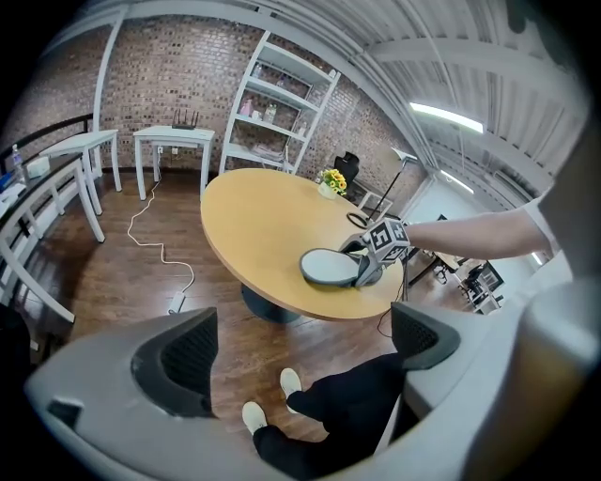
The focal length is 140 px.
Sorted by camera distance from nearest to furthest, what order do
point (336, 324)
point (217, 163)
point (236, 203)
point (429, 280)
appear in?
point (236, 203) → point (336, 324) → point (217, 163) → point (429, 280)

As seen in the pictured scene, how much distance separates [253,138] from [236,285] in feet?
7.564

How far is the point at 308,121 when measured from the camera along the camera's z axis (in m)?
2.117

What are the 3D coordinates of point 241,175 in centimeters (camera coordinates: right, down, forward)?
(-32.3, -33.1, 66.9)

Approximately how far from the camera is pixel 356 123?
2.429 metres

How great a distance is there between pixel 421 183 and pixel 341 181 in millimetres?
6938

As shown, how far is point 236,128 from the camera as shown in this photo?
5.890ft

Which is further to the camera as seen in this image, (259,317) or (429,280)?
(429,280)

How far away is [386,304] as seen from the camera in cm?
39.2

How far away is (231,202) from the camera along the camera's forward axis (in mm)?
462

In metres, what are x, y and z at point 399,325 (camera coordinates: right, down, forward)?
(0.081, 0.074, 0.094)

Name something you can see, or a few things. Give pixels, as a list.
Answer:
- brick wall (159, 75)
- strip light (445, 115)

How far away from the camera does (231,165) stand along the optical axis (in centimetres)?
218.6

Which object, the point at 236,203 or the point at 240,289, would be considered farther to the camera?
the point at 240,289

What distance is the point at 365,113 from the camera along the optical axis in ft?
7.547

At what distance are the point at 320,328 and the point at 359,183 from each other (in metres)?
3.030

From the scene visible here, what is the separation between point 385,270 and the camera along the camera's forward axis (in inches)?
21.64

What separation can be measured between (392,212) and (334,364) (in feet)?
21.325
